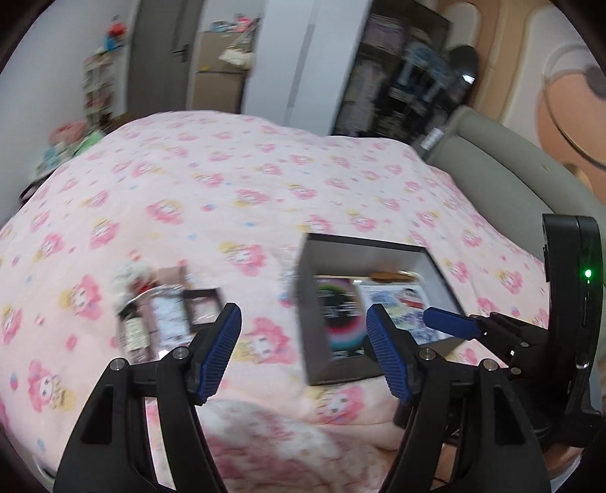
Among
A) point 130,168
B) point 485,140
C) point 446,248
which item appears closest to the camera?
point 130,168

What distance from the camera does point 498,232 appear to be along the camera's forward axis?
2.517ft

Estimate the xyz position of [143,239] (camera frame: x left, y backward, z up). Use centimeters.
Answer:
(31.9, -39.2, 1.5)

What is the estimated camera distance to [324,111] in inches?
67.93

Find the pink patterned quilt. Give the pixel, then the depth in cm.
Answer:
(227,171), 68.7 cm

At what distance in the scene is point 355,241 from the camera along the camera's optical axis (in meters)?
0.445

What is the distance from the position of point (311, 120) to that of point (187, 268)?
1803mm

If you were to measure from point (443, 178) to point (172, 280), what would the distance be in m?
1.235

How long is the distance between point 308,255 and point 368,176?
690 millimetres

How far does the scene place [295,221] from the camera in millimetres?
580

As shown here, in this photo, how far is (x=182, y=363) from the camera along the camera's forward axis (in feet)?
0.228

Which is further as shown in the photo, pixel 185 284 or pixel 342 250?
pixel 342 250

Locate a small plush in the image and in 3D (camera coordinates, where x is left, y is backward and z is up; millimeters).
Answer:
[131,273], at (291, -318, -45)

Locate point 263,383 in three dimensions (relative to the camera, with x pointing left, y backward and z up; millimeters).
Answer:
(54, -289, -196)

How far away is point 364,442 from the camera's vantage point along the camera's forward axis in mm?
245

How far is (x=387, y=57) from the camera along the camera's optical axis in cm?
137.8

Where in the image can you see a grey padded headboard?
(504,167)

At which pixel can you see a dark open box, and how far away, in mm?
[373, 248], 461 mm

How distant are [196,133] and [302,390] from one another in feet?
3.237

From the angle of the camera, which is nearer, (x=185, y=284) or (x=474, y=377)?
(x=474, y=377)

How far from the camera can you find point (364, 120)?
1.808 m
